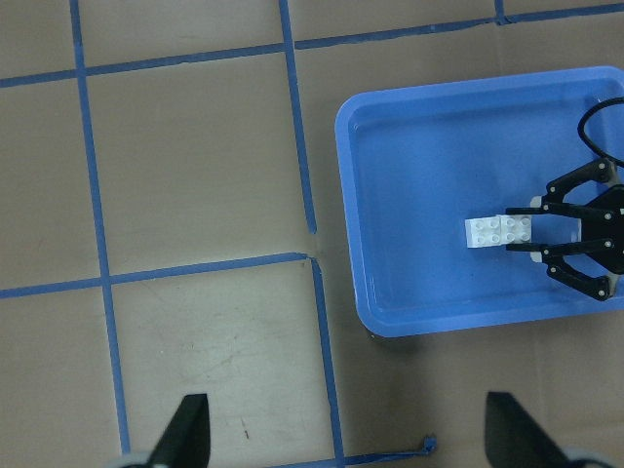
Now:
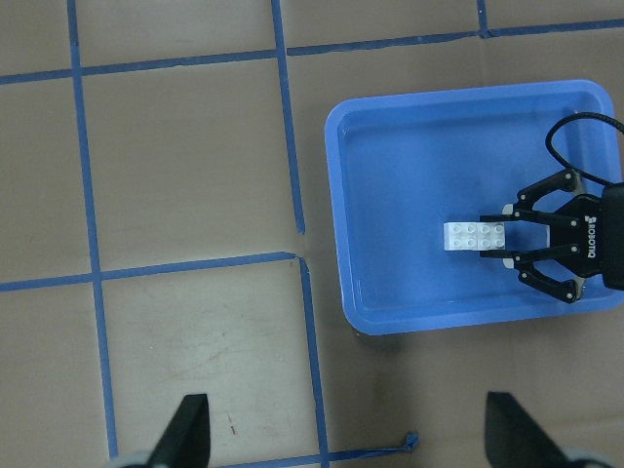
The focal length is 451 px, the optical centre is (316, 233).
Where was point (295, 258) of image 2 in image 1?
[307, 259]
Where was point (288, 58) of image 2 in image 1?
[296, 51]
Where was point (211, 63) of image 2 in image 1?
[217, 60]
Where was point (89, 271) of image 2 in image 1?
[98, 275]
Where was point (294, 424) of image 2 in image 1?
[309, 428]
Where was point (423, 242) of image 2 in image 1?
[440, 240]
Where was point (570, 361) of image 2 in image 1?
[596, 361]
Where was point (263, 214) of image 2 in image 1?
[273, 214]
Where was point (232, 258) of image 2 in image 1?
[242, 260]
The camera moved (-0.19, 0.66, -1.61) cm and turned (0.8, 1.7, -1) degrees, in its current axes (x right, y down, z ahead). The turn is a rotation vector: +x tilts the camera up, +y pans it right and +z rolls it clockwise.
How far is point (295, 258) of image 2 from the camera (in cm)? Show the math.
Same point in image 1: (307, 259)
Lens distortion: small
Corrected for the turn = (307, 259) rotated by (-0.8, -1.7, 1) degrees = (293, 265)
Shift in y = 265 − 258 = 7 px, too small to triangulate
Depth by eye ≈ 53.1 cm
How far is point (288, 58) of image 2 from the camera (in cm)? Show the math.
Same point in image 1: (296, 51)
Lens distortion: small
Corrected for the turn = (296, 51) rotated by (-0.8, -1.7, 1) degrees = (286, 58)
Shift in x = 286 − 288 = -2 px, too small to triangulate
Depth by eye ≈ 53.8 cm
